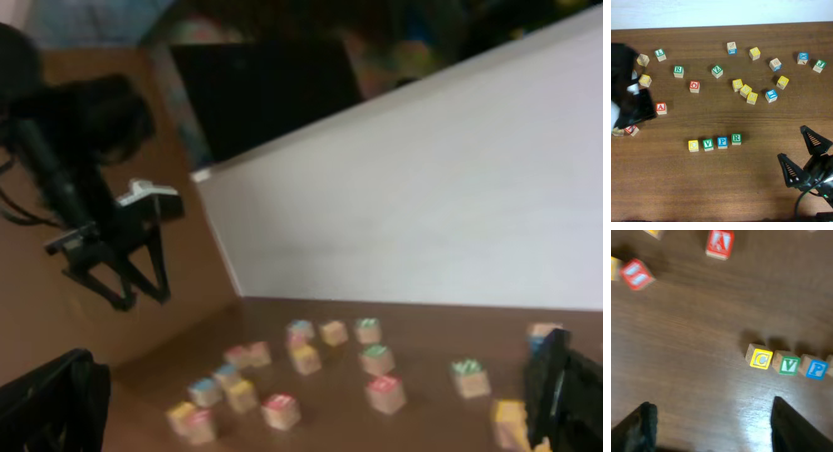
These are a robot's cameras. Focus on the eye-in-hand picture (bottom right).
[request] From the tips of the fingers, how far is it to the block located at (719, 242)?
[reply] 22.9 cm
